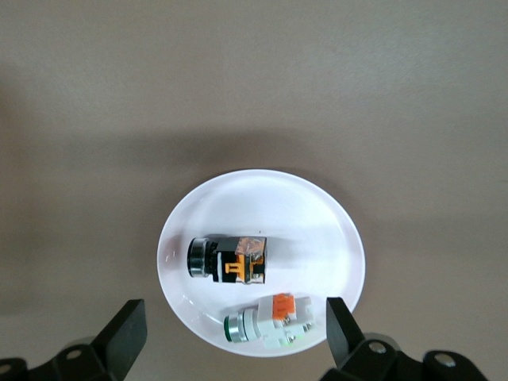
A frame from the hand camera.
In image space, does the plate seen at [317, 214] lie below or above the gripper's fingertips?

above

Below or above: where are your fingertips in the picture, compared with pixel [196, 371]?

above

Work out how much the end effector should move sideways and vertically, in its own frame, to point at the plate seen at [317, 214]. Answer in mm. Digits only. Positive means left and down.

(-66, -27)

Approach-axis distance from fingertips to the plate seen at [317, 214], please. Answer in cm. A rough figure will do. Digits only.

11

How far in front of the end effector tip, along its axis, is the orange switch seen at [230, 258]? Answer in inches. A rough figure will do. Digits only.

3

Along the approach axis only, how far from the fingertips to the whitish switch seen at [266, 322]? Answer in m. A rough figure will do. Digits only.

0.10

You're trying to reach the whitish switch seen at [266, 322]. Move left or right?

right

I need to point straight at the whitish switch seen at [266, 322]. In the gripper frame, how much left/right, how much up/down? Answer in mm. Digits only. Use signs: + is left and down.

(-21, 66)

